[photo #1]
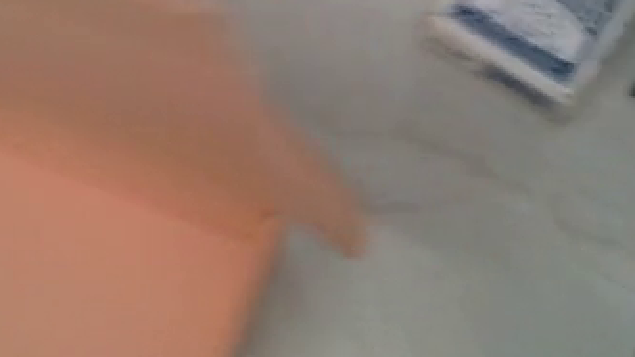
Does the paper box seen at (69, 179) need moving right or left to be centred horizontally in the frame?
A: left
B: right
B
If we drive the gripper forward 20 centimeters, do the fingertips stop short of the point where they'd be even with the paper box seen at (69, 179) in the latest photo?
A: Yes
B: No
B
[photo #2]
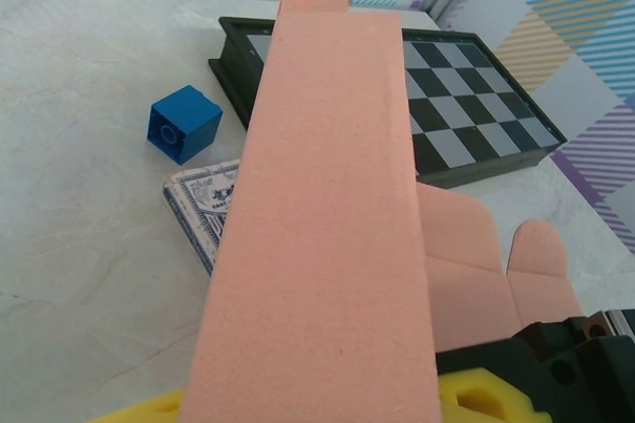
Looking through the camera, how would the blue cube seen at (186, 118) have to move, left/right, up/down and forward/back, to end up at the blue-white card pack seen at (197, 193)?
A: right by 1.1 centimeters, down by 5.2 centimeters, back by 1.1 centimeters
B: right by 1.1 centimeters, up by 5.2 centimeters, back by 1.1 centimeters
A
